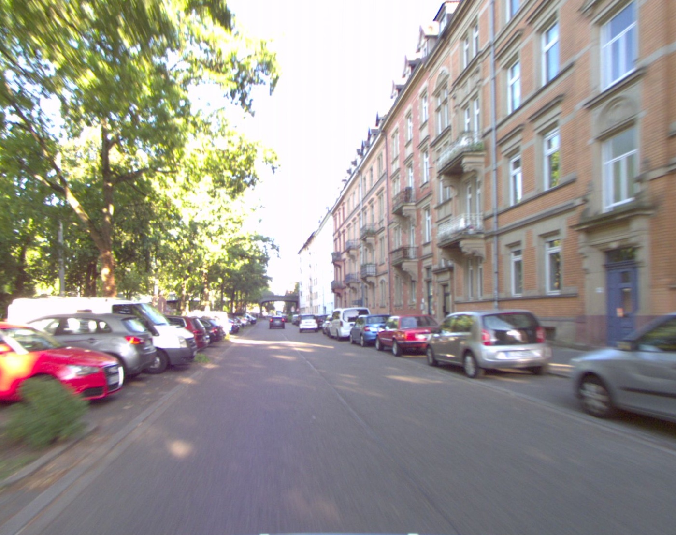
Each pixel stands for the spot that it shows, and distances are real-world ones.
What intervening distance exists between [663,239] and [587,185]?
10.5 feet

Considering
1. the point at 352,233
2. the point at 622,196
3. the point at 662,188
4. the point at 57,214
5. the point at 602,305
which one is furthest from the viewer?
the point at 352,233

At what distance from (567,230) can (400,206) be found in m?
15.3

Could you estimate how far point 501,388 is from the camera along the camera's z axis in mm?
9356

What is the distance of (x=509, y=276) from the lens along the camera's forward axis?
19.4 meters

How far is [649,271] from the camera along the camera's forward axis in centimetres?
1250

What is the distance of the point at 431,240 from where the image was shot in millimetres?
27629

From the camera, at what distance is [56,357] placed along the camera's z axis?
21.4 ft

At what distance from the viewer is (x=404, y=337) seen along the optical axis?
47.6ft

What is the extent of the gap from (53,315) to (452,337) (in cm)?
1004

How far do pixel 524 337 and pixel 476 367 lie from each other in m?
1.12

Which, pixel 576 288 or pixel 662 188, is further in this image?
pixel 576 288

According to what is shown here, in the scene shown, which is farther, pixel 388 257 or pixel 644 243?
pixel 388 257

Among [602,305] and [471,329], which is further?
[602,305]

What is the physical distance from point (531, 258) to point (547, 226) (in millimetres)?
1355

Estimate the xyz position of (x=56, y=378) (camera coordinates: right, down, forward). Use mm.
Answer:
(-4254, 1638, 5859)

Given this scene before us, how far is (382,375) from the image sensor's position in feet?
36.6

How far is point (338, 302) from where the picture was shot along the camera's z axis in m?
63.1

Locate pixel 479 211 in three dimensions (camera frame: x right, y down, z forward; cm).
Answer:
(622, -243, 2226)

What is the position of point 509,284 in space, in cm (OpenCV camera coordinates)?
(669, 81, 1938)

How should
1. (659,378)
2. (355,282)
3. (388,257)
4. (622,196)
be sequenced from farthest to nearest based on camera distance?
(355,282), (388,257), (622,196), (659,378)

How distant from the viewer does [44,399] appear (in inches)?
174

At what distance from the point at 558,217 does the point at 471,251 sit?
4760 millimetres
